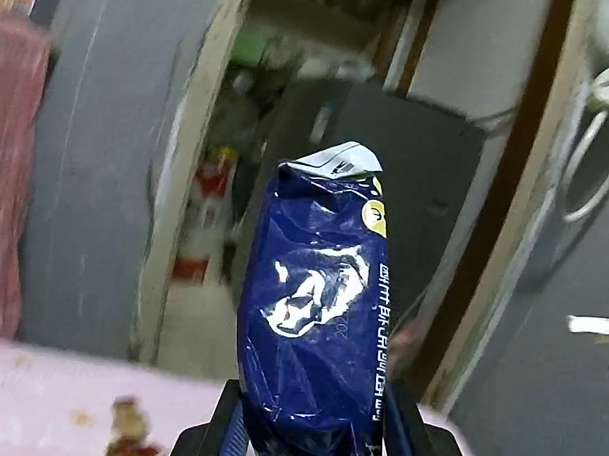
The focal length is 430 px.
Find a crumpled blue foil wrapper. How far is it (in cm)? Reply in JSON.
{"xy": [315, 330], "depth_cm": 11.5}
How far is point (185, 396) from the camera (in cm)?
30.1
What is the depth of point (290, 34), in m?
1.684
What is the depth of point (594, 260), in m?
0.797
